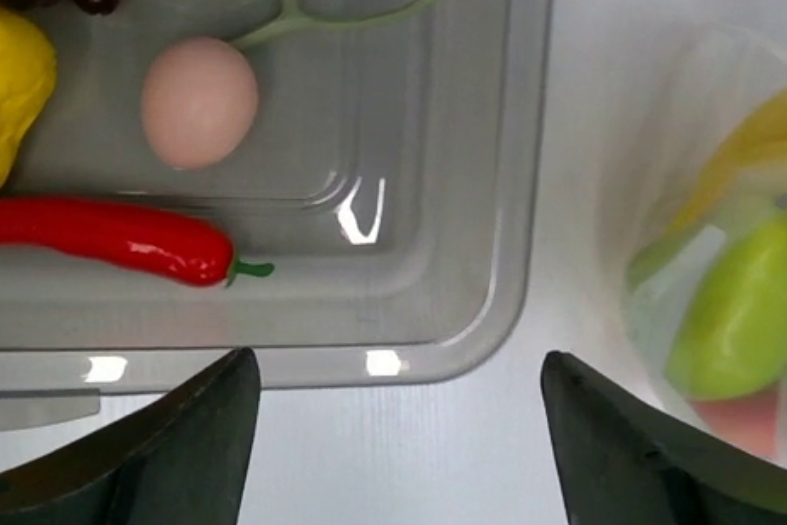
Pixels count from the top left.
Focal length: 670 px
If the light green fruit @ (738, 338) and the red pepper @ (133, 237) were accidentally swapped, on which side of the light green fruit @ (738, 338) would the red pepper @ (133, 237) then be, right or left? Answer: right
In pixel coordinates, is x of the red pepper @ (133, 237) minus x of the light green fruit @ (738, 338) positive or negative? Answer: negative
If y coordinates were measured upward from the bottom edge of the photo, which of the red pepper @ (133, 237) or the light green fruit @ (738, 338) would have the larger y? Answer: the red pepper
